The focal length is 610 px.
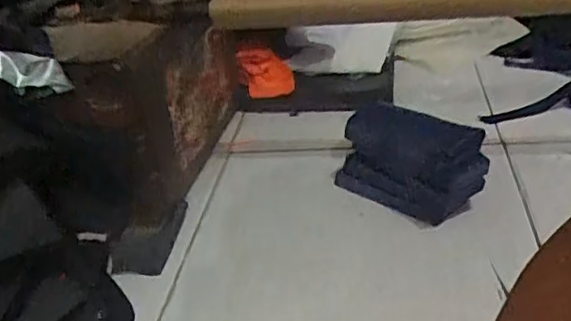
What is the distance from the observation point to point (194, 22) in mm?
785

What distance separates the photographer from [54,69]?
0.616 metres

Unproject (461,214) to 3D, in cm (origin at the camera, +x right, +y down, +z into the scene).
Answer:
(21.5, 6.6, 74.3)

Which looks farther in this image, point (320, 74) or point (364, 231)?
point (320, 74)

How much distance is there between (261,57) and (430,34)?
0.353 metres

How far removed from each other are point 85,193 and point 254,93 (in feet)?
1.426

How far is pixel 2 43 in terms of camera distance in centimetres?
64.4

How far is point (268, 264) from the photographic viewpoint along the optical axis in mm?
733

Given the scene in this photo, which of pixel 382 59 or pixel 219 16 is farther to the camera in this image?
pixel 382 59

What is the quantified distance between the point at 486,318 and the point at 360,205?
7.92 inches

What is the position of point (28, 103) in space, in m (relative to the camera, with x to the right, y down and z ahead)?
(-0.275, -0.062, 0.649)

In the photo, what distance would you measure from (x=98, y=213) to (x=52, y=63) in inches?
7.66

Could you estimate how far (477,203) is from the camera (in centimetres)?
74.2

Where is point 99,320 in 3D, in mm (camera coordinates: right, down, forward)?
(-174, 151, 569)

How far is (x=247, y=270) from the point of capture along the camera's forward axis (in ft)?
2.371

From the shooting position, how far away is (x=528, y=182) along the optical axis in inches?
30.79

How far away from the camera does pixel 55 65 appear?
616 millimetres

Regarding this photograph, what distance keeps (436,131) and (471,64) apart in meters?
0.510

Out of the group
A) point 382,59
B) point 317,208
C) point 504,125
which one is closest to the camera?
point 317,208

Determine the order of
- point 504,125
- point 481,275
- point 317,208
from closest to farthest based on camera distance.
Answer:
point 481,275
point 317,208
point 504,125

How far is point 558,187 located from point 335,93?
1.394 ft

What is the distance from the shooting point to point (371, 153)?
76.7cm

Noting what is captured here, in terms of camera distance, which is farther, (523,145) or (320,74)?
(320,74)
